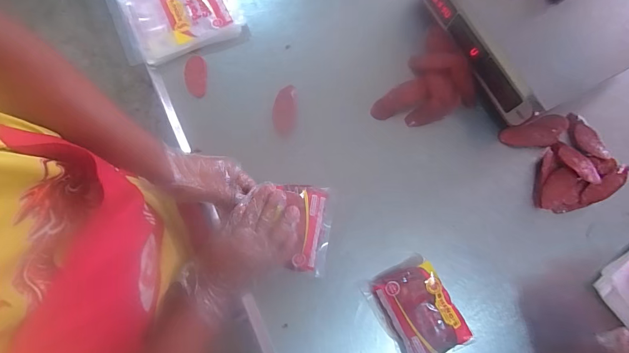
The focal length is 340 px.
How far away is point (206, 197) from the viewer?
0.52m

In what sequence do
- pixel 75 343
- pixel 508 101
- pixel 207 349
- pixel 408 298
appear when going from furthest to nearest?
pixel 207 349 → pixel 508 101 → pixel 408 298 → pixel 75 343

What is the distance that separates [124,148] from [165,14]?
1.134 feet

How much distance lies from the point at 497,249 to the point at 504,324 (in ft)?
0.39

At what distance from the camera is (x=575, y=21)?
21.91 inches

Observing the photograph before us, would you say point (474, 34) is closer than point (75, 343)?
No

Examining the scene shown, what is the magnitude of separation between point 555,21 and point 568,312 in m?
0.48

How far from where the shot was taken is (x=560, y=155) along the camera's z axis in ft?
1.95

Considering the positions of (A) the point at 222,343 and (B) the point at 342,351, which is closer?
(B) the point at 342,351

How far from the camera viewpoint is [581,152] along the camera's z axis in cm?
59.8

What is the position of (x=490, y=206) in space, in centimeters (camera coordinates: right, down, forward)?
(30.7, 5.3, 59.7)

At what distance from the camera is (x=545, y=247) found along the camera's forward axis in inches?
22.63

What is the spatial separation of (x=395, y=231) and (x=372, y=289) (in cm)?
10.7

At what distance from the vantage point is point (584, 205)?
57.6 cm

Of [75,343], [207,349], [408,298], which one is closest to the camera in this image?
[75,343]

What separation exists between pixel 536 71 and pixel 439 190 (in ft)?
0.88

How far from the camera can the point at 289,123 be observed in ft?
2.14

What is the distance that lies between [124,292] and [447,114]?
562 mm

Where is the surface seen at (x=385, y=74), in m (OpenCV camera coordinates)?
(0.134, -0.192, 0.641)

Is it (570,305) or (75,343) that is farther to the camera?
(570,305)

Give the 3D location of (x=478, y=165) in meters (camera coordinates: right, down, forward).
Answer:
(0.296, -0.020, 0.616)

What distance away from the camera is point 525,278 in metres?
0.56

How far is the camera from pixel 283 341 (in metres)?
0.55
